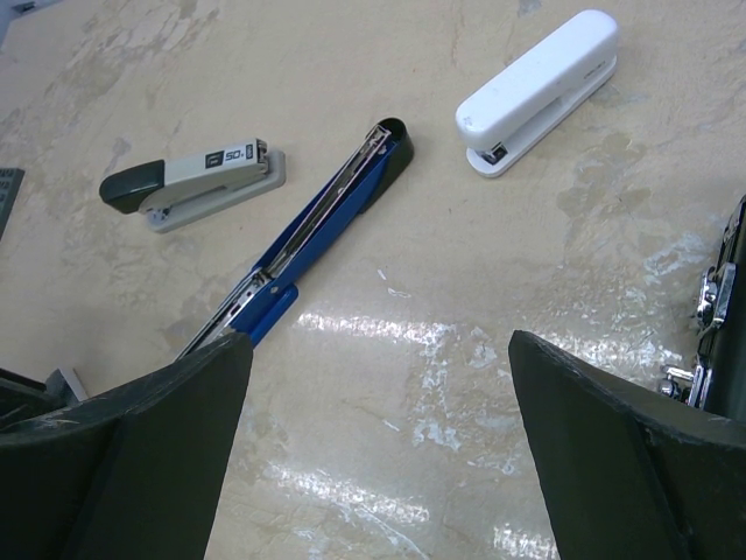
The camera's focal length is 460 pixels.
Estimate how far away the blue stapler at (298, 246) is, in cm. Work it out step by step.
Physical size ≈ 3.0 cm
Opposite edges: (282, 233), (315, 260)
Size in the image = sqrt((315 - 282)^2 + (260 - 233)^2) = 43 px
Distance from the camera = focal length * physical size / size in the image = 460 * 3.0 / 43 = 32.1 cm
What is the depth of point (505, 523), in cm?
24.7
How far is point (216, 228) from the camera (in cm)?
39.4
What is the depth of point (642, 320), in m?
0.24
